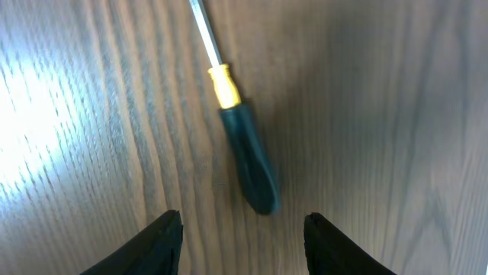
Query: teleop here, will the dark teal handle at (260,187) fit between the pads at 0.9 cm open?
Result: Nope
